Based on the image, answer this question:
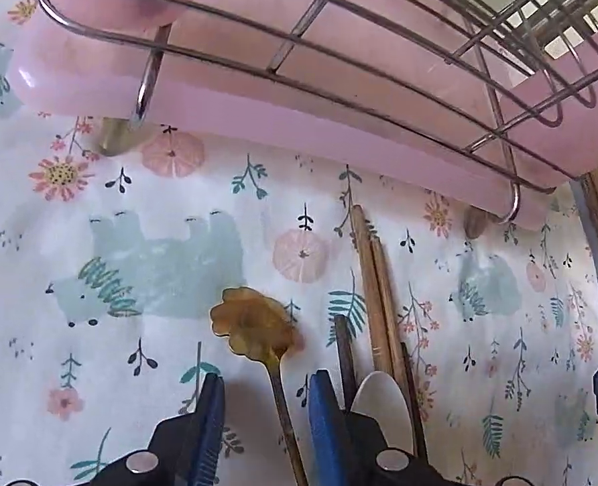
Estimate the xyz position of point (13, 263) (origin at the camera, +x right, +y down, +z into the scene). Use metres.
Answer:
(-0.088, 0.005, 0.106)

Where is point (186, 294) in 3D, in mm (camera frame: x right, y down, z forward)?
(-37, 17, 130)

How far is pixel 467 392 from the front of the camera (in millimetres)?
175

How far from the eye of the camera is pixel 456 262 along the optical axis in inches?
7.85

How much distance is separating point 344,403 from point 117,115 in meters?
0.125

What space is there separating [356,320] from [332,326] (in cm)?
1.2

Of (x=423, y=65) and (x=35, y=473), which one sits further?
(x=423, y=65)

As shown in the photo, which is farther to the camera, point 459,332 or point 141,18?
point 459,332

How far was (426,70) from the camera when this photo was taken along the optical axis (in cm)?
17.9

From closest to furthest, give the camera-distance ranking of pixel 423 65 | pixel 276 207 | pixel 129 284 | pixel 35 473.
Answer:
1. pixel 35 473
2. pixel 129 284
3. pixel 276 207
4. pixel 423 65

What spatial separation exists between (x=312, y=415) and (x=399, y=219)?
107mm

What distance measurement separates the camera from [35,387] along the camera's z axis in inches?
3.86

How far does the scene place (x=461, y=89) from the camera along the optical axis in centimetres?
19.0

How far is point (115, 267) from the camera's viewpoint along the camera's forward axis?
0.122 m

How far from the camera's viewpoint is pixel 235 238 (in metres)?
0.144

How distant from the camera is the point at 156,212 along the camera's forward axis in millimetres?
135

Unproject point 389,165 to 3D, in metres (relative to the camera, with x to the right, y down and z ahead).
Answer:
(0.036, -0.031, 0.160)

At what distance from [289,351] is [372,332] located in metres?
0.036

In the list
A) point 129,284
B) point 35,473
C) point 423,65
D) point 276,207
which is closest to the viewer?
point 35,473

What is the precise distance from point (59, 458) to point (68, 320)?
43mm

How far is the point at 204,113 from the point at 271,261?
5.7cm

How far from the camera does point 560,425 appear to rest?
205mm

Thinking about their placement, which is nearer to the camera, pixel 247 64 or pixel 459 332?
pixel 247 64
